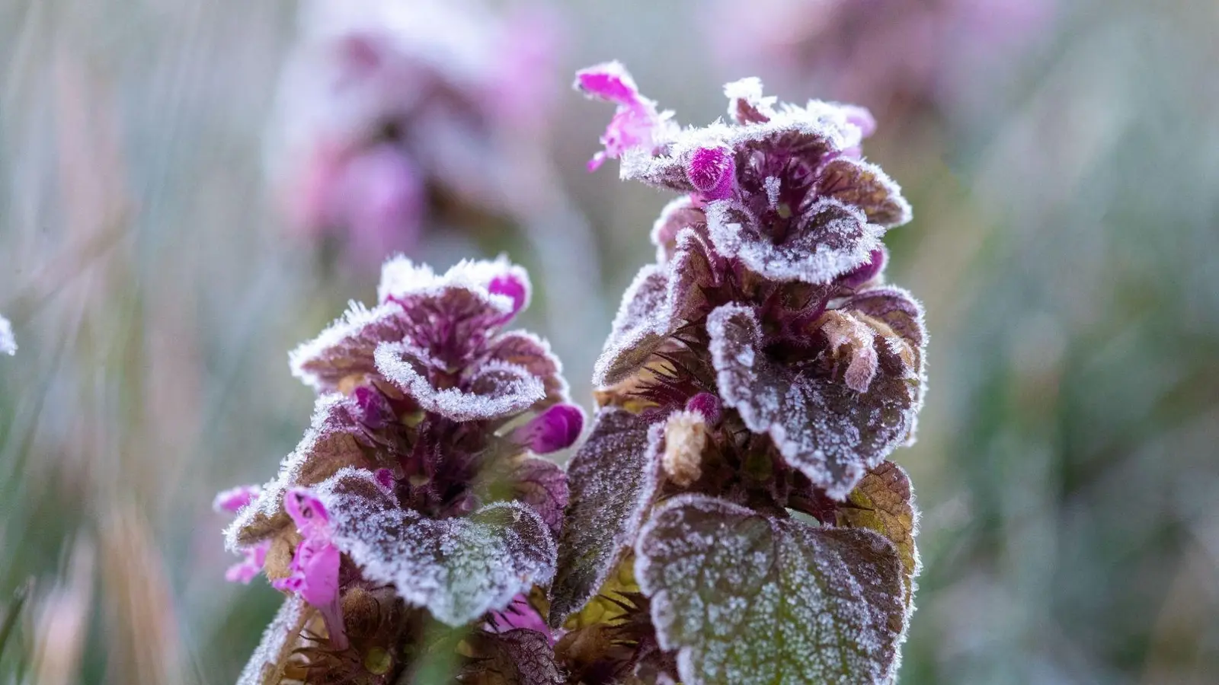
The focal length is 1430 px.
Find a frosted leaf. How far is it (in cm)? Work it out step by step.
Location: (443, 551)
Edge pixels: (333, 527), (552, 575)
Apparent size = sqrt((552 - 333)^2 + (575 - 527)^2) = 224 px
Physical size: about 1.3 cm
Depth = focal length * physical size / apparent size = 1430 * 1.3 / 224 = 8.3 cm
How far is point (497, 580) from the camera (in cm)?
7.8
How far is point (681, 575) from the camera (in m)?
0.08
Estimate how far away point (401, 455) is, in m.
0.09
